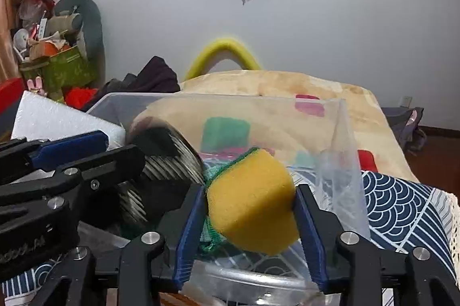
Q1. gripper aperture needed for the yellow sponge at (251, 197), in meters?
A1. Roughly 0.039 meters.

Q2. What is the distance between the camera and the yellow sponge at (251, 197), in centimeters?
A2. Roughly 10.3 centimeters.

